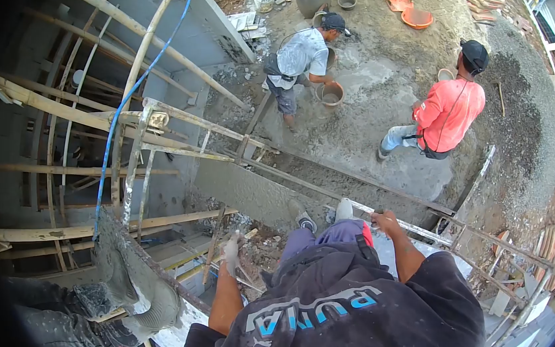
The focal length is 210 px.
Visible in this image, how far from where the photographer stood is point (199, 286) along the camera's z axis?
2.032 m

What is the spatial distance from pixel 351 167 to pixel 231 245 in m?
1.620

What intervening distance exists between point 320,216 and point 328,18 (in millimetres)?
1426

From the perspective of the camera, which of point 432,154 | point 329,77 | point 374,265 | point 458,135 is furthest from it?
point 329,77

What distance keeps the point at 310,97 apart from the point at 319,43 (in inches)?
39.50

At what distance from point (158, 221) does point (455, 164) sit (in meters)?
2.879

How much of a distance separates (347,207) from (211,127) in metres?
0.983

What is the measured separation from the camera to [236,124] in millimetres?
2653

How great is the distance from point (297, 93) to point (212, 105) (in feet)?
4.200

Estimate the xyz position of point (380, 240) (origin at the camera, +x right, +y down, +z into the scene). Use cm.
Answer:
(71.7, 48.8, 127.1)

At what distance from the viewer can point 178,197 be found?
9.429ft

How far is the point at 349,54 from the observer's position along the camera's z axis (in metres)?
2.045

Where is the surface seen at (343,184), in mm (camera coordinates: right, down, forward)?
(726, 121, 2172)

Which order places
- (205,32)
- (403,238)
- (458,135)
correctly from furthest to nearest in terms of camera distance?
(205,32)
(458,135)
(403,238)

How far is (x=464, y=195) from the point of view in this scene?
151.7 cm

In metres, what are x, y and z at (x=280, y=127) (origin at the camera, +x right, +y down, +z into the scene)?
(0.030, -0.489, 2.166)

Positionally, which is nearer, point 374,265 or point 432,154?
point 374,265

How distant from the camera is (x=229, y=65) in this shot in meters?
2.675

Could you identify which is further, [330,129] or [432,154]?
[330,129]

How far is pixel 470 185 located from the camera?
1520mm

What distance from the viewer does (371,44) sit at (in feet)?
6.234

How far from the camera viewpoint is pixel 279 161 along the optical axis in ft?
7.934

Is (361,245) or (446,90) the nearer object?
(361,245)
